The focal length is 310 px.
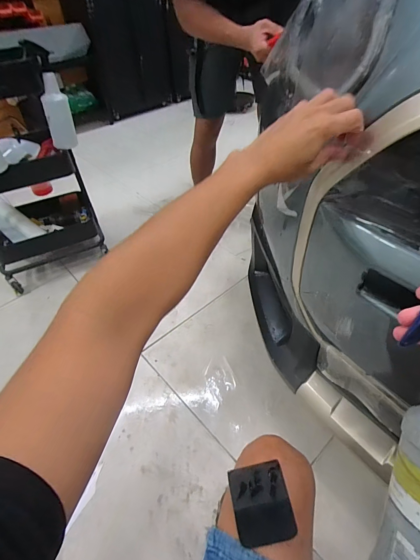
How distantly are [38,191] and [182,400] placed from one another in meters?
1.180

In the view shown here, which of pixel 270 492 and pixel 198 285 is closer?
pixel 270 492

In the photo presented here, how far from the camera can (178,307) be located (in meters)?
1.268

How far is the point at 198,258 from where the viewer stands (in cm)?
29.0

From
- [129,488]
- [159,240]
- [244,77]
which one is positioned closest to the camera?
[159,240]

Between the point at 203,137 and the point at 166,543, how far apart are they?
1.342 metres

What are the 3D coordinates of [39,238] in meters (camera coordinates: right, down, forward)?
(-0.812, -0.198, 1.493)

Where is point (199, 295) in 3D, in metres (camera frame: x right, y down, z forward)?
(-0.043, 0.066, 1.324)

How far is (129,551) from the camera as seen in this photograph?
742 mm

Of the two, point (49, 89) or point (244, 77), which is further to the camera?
point (244, 77)

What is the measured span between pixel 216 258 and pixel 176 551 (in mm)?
1062

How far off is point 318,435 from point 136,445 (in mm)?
516

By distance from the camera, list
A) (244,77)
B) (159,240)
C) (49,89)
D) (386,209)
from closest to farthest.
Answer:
(159,240) → (386,209) → (49,89) → (244,77)

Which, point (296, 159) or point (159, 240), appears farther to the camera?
point (296, 159)

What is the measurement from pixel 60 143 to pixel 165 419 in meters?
1.042

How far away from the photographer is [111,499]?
0.819 metres

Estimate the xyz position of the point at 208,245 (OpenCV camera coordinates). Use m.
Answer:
(-0.001, -0.033, 0.299)

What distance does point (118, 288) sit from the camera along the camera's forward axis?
0.228 meters

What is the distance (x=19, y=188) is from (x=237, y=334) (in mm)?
1155

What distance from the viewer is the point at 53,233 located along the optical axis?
148.8cm

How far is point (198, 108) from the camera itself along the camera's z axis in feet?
4.002

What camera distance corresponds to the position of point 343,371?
55.2 centimetres

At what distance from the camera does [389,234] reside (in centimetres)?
36.1
